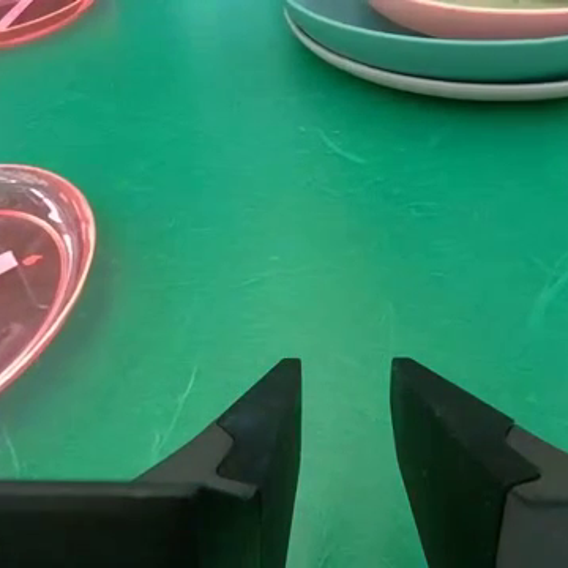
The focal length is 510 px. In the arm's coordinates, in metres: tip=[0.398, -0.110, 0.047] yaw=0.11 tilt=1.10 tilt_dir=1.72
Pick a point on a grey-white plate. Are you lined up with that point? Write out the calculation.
Grey-white plate: pixel (485, 92)
Where the gripper would land, going straight down: (346, 472)
Gap right in the image ≈ 0.075 m
Gap up in the image ≈ 0.163 m
Image right, in the arm's axes = (cos(yaw), sin(yaw)) = (cos(0.11), sin(0.11)) = (0.994, 0.110)
Image up, in the arm's axes = (-sin(yaw), cos(yaw)) = (-0.110, 0.994)
Move = gap right · image right + gap up · image up = 0.075 · (0.994, 0.110) + 0.163 · (-0.110, 0.994) = (0.057, 0.170) m
New position = tip + move = (0.398, -0.110) + (0.057, 0.170) = (0.455, 0.060) m
Distance to move = √(0.057² + 0.170²) = 0.179 m
Lined up (within 0.02 m)? 0.179 ≥ 0.02, so no
